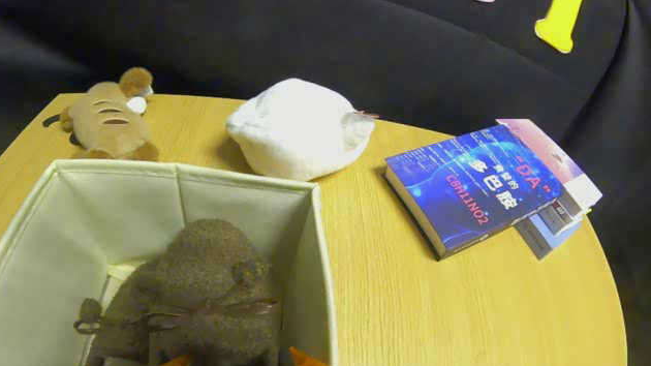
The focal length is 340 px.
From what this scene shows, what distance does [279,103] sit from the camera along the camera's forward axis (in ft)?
1.235

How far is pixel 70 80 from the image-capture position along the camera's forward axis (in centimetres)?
50.9

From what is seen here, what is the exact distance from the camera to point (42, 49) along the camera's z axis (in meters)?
0.438

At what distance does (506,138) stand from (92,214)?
23.46 inches

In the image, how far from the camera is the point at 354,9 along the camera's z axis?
20.57 inches

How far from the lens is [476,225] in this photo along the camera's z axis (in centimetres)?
40.2

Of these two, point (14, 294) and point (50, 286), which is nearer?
point (14, 294)

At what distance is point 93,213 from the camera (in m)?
0.214

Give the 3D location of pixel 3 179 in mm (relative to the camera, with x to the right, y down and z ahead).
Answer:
(-430, -23, 308)

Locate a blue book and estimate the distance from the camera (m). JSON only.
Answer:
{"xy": [474, 186], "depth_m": 0.444}

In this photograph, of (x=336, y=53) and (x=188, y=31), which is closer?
(x=188, y=31)

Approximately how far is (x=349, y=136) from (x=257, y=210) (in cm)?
20.9

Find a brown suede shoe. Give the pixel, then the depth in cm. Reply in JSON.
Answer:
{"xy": [218, 290], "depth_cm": 16.2}

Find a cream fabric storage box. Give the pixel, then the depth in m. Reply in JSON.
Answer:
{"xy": [31, 290], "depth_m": 0.138}

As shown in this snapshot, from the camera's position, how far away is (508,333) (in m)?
0.346

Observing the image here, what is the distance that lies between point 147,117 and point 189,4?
0.237 m

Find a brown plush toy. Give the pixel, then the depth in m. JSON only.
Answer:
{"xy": [106, 119], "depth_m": 0.364}

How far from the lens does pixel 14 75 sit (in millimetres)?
437

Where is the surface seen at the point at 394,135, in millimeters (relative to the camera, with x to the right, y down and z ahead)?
(124, -96, 590)

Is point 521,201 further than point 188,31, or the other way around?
point 188,31

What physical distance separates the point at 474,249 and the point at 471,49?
46.5cm
